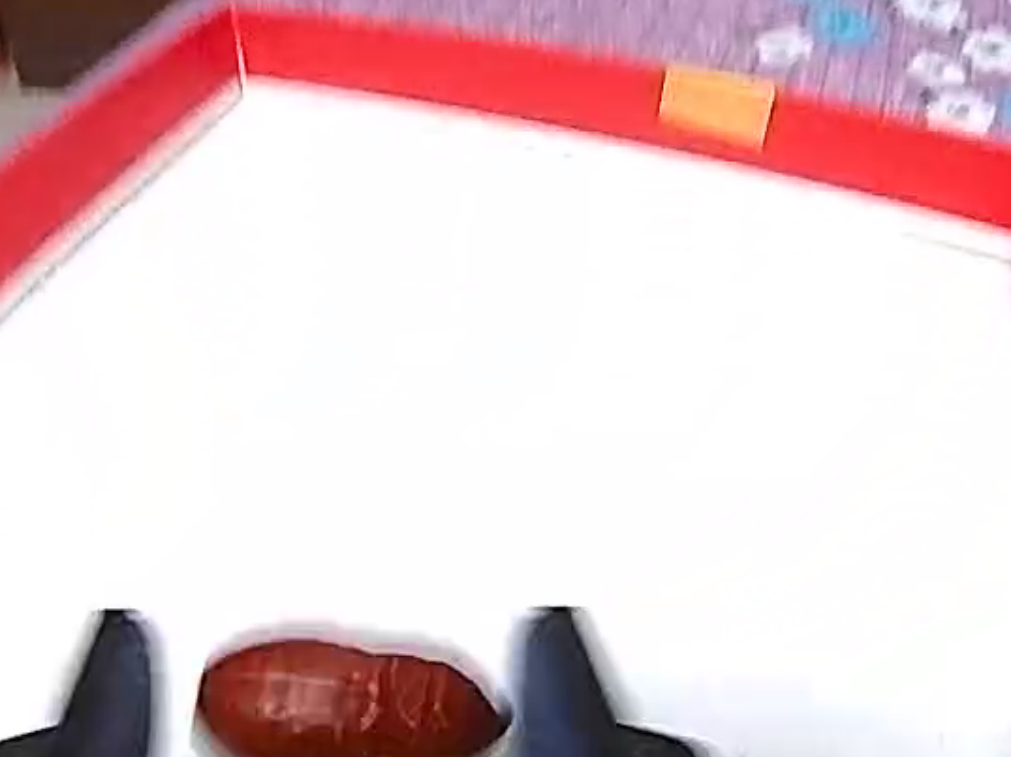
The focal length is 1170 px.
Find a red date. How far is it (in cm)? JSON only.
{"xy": [292, 699], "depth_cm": 10.9}
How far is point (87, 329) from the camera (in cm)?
22.9
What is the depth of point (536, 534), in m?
0.181
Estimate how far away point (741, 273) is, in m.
0.225
